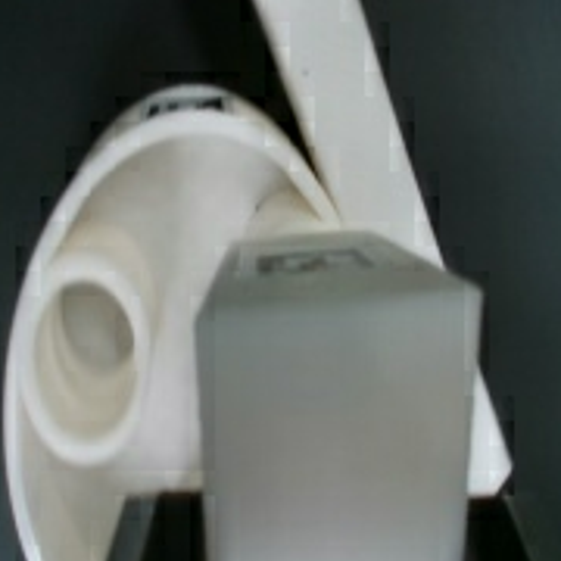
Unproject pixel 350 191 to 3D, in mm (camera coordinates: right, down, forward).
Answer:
(19, -13, 131)

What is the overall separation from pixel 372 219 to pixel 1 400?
0.12 metres

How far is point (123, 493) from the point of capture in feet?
0.52

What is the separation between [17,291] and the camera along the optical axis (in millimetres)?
152

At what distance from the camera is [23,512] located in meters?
0.14

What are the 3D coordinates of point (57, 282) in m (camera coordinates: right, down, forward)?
(-0.057, 0.000, 0.127)

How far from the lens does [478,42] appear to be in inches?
6.34

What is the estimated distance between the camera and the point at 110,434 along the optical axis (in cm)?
13.6

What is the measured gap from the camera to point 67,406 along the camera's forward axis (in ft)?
0.48

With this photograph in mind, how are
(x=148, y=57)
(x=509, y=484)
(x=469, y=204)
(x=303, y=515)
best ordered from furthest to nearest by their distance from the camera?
(x=509, y=484), (x=469, y=204), (x=148, y=57), (x=303, y=515)

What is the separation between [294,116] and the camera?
154mm

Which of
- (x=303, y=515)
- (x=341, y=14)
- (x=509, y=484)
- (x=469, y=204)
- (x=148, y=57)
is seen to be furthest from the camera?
(x=509, y=484)

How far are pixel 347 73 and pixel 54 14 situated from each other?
82 millimetres

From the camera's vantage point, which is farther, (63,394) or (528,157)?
(528,157)

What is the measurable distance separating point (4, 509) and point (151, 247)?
0.07 m

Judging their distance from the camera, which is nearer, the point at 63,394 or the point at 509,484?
the point at 63,394

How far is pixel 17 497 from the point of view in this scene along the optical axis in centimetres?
13.4

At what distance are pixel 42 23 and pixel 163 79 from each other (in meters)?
0.03

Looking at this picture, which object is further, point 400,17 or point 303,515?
point 400,17

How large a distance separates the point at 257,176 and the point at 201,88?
0.02 m

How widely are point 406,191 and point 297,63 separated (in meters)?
0.04

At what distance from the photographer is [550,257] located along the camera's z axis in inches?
7.09

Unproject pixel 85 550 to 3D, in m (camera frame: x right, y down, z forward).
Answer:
(-0.061, 0.047, 0.157)
